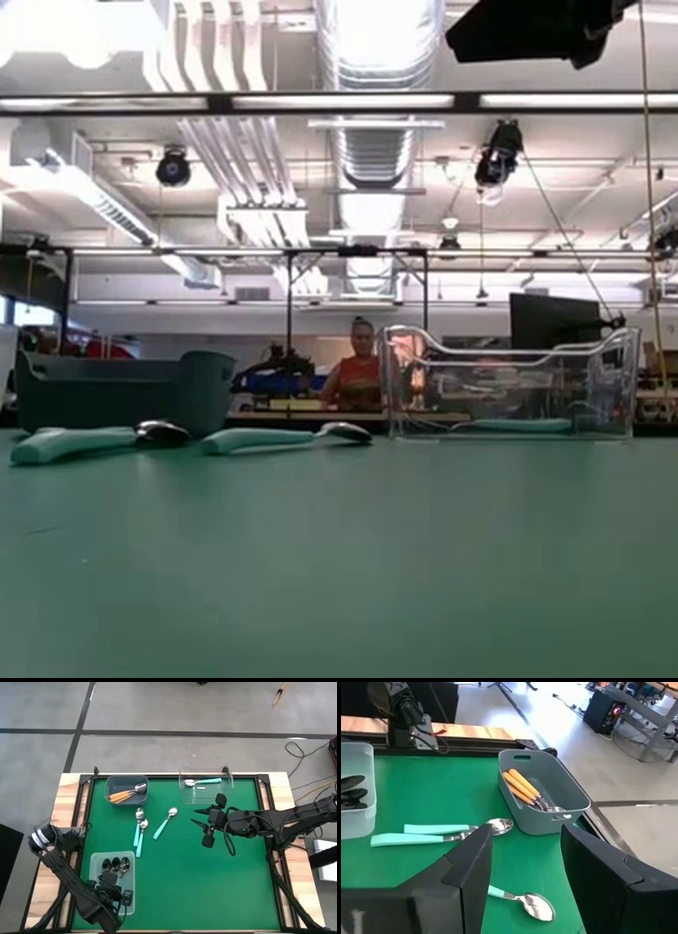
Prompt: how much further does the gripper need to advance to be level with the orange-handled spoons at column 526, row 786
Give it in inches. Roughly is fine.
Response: around 17 in

